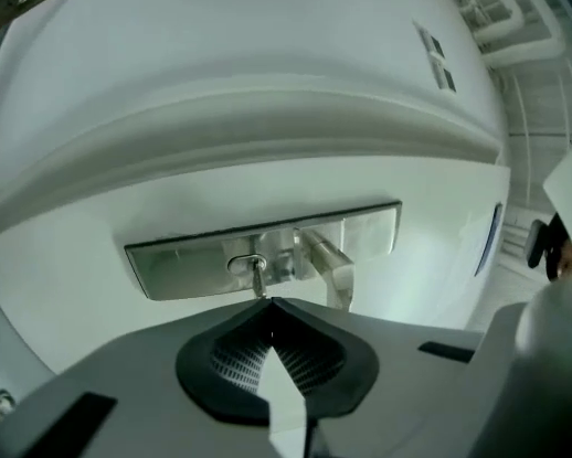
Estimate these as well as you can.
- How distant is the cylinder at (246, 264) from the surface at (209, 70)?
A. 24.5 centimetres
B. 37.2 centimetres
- A. 24.5 centimetres
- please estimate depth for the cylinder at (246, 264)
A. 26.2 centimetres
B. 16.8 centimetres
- B. 16.8 centimetres
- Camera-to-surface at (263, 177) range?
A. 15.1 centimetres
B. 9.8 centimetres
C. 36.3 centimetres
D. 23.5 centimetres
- A. 15.1 centimetres
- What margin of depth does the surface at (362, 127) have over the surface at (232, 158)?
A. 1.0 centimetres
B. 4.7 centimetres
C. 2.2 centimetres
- B. 4.7 centimetres
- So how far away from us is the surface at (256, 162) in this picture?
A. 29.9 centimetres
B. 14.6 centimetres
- B. 14.6 centimetres
